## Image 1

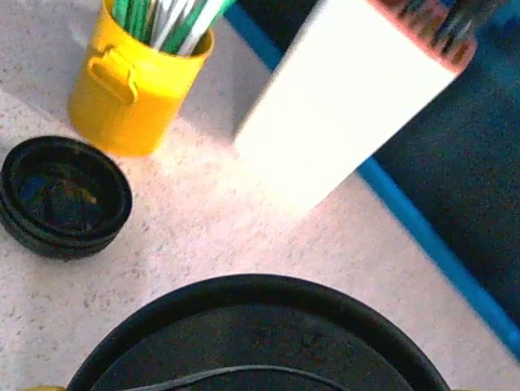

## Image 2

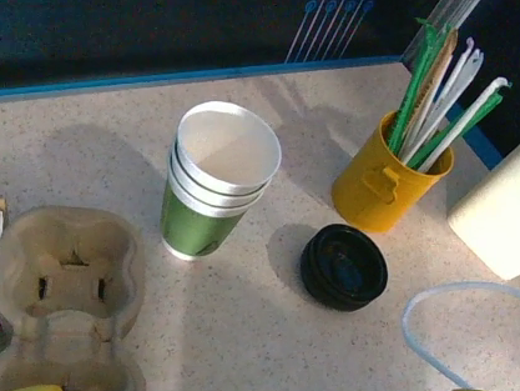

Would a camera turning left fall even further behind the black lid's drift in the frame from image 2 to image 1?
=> No
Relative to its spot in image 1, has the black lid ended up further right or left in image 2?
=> Right
